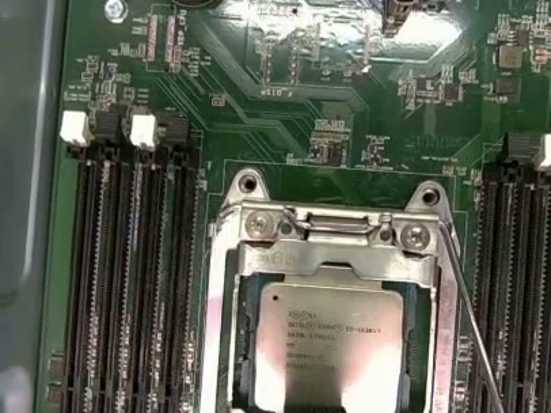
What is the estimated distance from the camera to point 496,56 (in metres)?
0.164

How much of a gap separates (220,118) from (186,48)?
0.025 m

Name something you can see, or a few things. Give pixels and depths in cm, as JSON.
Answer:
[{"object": "thin locking lever", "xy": [491, 385], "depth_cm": 16.1}, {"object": "cpu cover", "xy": [445, 334], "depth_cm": 16.2}]

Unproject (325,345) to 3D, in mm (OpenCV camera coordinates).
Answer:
(15, 41, 158)

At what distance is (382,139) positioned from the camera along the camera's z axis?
16.5cm

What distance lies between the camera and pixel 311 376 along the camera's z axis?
158 millimetres

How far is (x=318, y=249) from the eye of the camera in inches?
6.26

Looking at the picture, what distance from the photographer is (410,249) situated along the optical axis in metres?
0.159

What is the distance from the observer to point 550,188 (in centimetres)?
15.8

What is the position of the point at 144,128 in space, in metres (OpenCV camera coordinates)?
(-0.037, -0.022, 0.151)

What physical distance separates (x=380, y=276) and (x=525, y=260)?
0.044 metres

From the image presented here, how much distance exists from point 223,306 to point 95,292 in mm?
40

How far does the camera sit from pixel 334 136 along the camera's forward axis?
0.166 m

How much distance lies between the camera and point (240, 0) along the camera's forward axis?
0.168 m

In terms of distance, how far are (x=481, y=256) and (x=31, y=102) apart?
0.143 m
